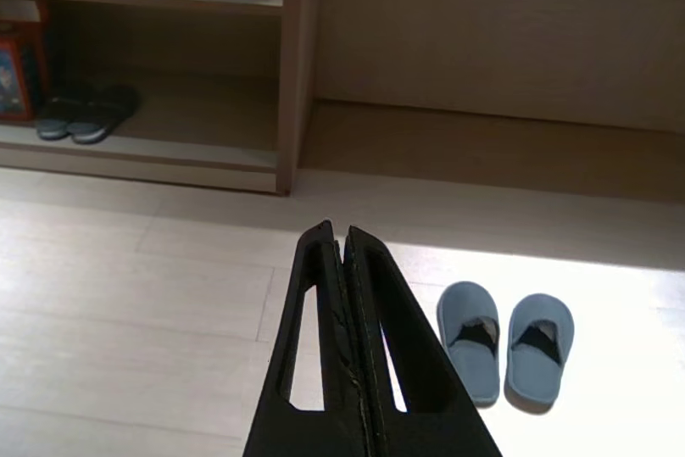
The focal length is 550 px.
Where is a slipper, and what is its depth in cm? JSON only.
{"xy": [542, 322], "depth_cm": 95.1}
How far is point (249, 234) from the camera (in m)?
1.193
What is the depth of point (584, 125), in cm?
162.1
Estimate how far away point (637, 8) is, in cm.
142.0
